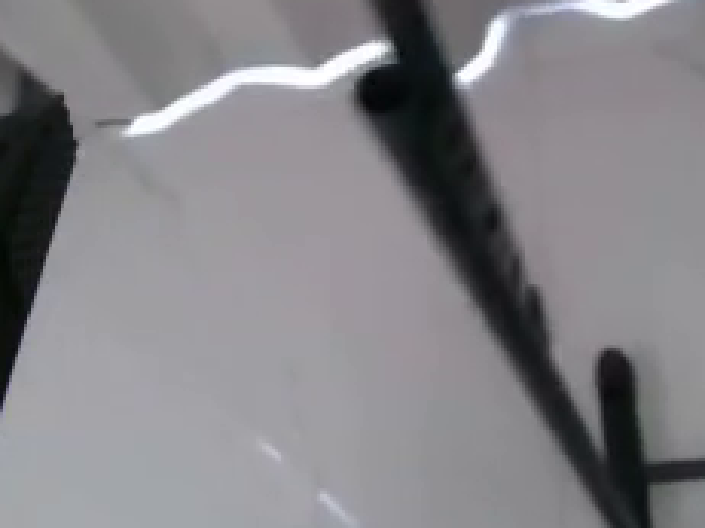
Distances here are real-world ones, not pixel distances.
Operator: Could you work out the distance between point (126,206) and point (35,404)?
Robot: 0.292 meters
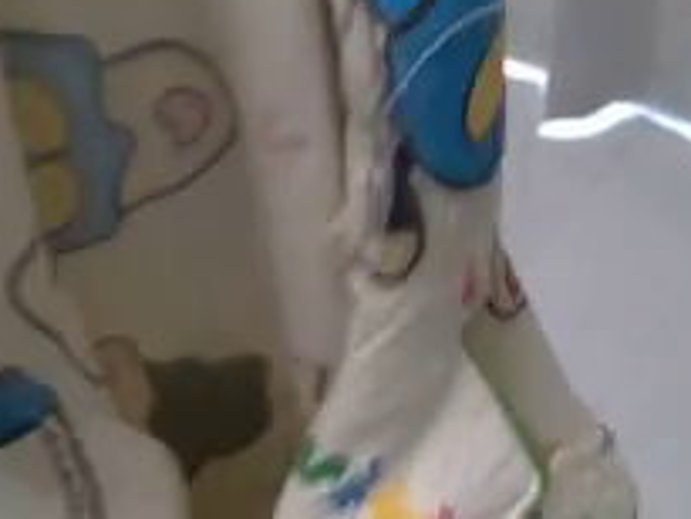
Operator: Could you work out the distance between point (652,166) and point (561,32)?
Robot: 0.219 meters
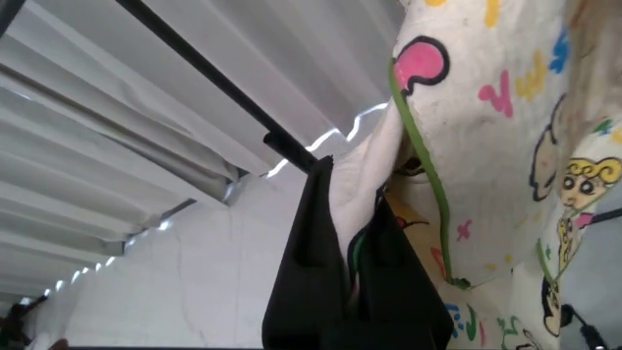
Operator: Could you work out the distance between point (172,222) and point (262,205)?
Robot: 0.792 meters
